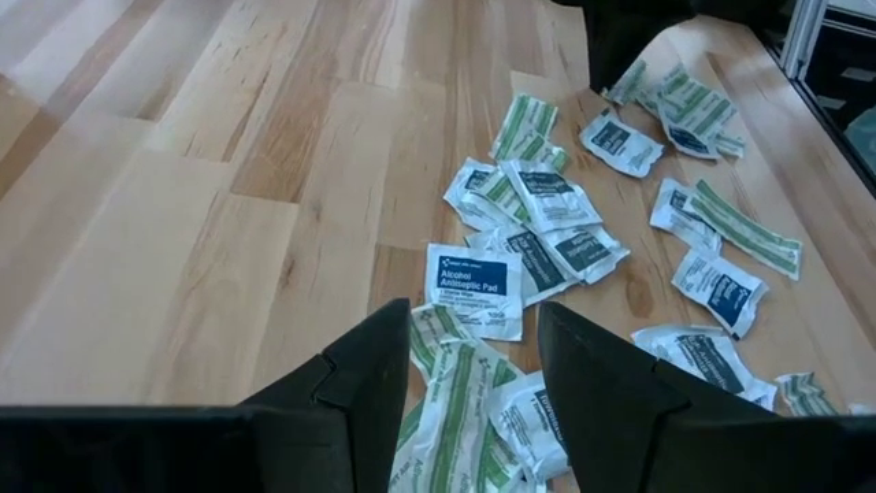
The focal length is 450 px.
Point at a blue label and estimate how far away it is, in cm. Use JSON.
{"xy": [479, 275], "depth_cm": 23.8}
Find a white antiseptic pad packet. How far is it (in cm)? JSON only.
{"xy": [709, 280], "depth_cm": 27.2}
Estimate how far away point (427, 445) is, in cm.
18.0
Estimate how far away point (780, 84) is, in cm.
45.8
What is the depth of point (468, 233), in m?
0.26
